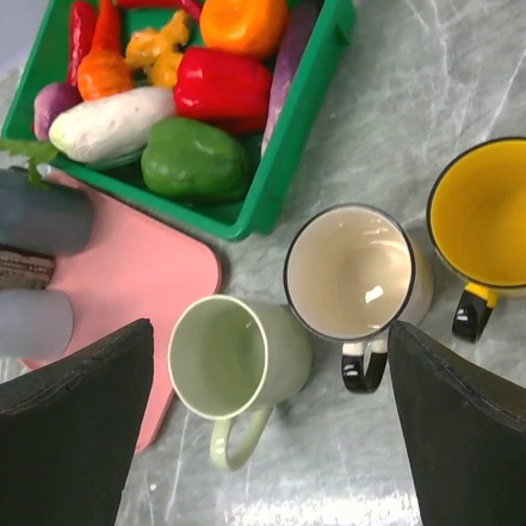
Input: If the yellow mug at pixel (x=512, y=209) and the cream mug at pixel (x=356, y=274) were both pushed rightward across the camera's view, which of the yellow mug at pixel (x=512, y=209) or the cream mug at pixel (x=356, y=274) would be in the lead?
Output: the yellow mug
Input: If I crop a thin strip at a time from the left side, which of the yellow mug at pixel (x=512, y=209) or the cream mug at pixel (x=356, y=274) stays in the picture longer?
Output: the yellow mug
